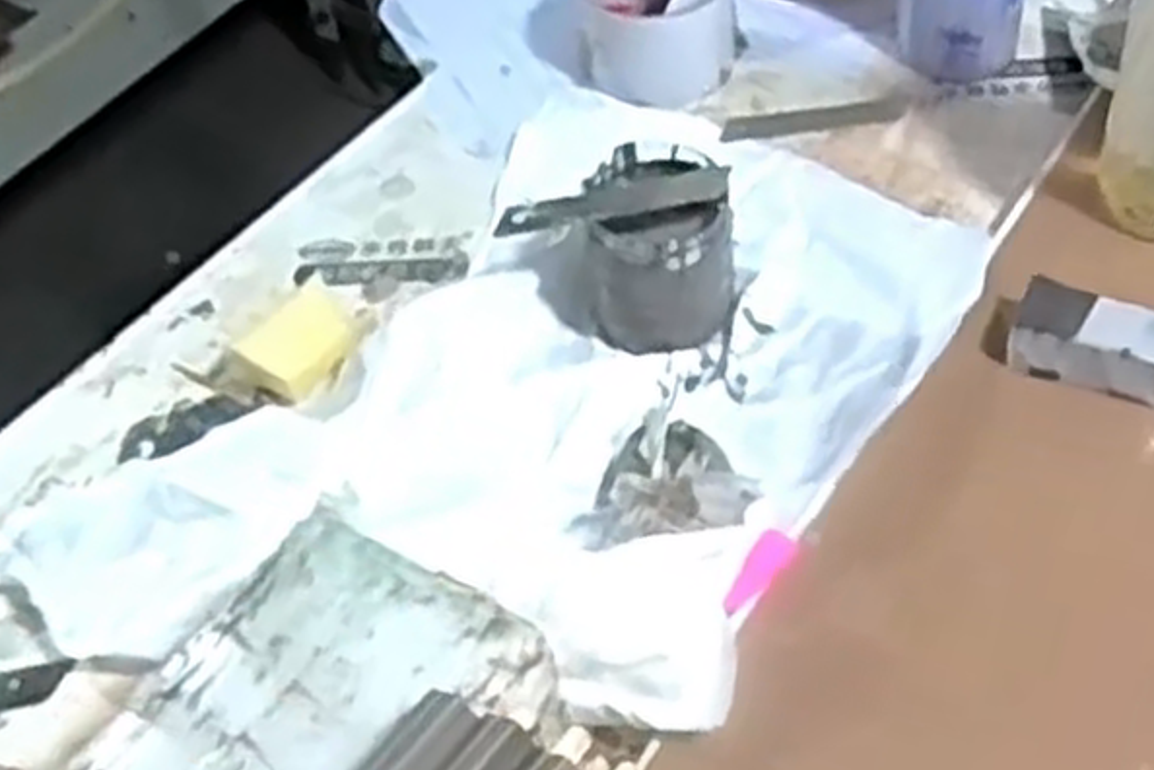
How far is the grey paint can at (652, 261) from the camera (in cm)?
63.4
